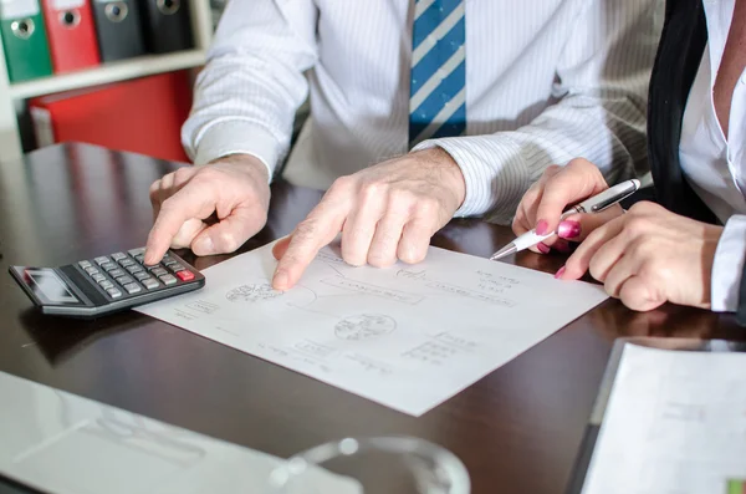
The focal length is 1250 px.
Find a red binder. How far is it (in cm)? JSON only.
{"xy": [119, 116], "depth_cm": 200.0}
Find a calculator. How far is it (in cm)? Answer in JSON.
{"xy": [107, 283], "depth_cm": 93.7}
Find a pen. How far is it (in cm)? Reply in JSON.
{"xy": [575, 209], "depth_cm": 99.5}
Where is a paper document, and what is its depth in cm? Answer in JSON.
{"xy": [381, 320], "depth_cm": 88.3}
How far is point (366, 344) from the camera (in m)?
0.852
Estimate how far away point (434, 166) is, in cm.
107.6
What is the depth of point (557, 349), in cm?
84.2
